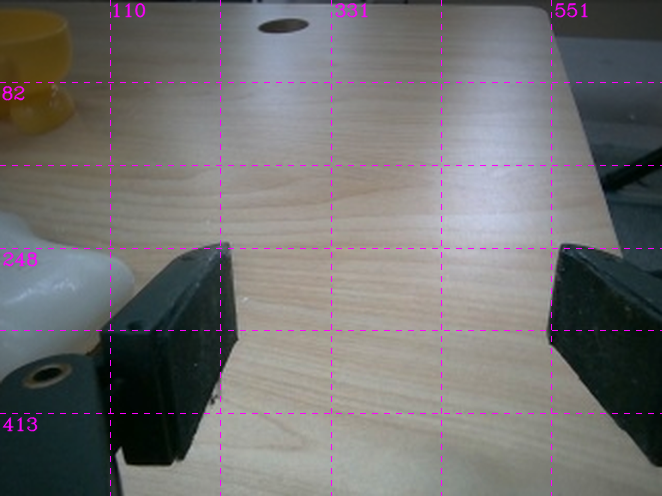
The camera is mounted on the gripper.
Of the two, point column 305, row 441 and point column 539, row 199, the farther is point column 539, row 199.
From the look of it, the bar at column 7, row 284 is 14cm from the camera.
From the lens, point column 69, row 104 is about 31cm away.
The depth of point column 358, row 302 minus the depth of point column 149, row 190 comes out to -7cm.
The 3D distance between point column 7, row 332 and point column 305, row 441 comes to 9cm.
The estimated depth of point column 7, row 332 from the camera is 14cm.
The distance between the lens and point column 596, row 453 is 12cm.
